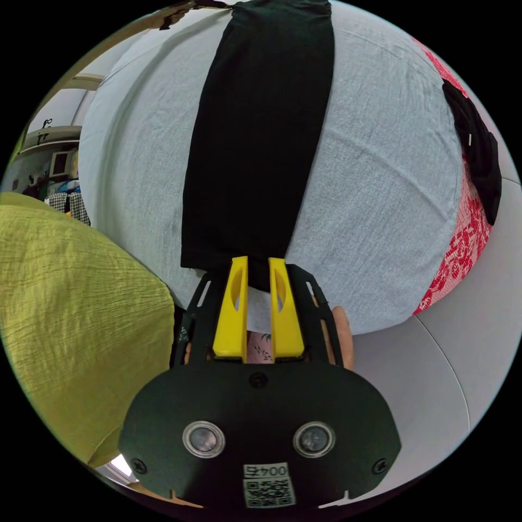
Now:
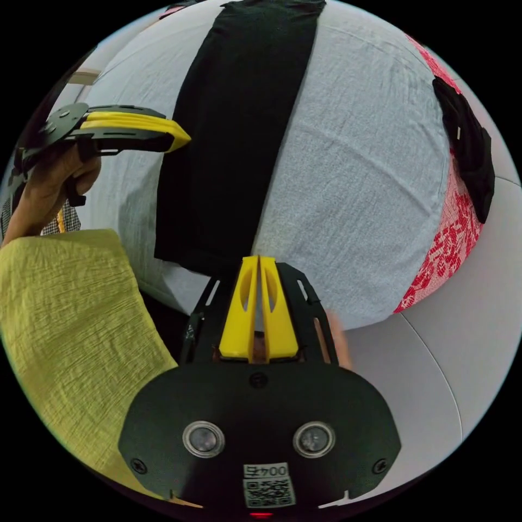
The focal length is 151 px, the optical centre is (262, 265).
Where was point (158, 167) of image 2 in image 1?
[183, 170]
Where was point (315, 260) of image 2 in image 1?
[345, 266]
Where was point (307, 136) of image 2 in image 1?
[339, 144]
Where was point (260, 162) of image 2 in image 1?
[294, 168]
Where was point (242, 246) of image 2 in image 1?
[273, 252]
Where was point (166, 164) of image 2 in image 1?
[192, 167]
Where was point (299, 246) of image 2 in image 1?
[331, 253]
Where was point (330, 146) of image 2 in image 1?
[361, 155]
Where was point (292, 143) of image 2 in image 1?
[325, 150]
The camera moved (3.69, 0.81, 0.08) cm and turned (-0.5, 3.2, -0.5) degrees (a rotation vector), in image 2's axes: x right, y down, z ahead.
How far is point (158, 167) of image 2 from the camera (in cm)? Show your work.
Match in image 1: (183, 170)
Lens distortion: too large to triangulate
Depth by eye ~ 18.8 cm
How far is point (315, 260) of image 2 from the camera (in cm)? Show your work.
Match in image 1: (345, 266)
Lens distortion: too large to triangulate
Depth by eye ~ 22.0 cm
